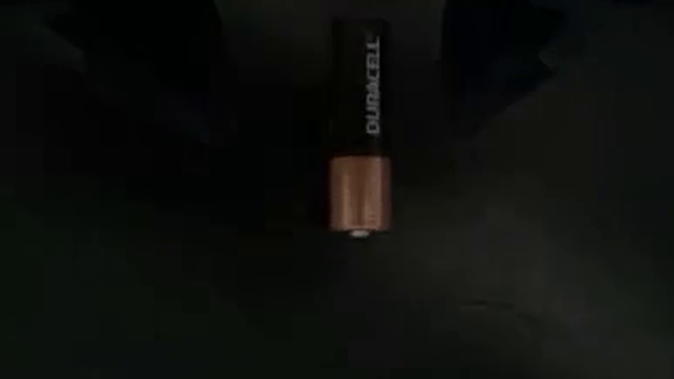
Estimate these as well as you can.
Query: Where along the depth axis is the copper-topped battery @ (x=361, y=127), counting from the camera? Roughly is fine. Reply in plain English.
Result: About 5 in from the camera.
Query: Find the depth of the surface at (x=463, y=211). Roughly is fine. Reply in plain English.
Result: 6 in from the camera.
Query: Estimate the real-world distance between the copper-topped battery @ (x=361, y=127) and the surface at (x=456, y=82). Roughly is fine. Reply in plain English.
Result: Close to 2 in.
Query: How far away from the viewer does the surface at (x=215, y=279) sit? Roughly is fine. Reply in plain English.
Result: I'd say 5 in.
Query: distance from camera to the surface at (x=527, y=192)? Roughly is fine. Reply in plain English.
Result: Looks like 6 in.
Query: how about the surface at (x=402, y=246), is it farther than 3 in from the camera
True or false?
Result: true
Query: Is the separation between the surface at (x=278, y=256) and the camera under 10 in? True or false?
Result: true
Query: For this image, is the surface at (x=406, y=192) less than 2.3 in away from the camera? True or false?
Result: false
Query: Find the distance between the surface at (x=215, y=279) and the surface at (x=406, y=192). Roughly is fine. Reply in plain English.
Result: approx 2 in
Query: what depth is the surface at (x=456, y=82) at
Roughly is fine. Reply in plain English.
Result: Looks like 3 in.
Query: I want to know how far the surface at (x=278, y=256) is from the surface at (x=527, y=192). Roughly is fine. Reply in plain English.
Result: Roughly 3 in in a straight line.
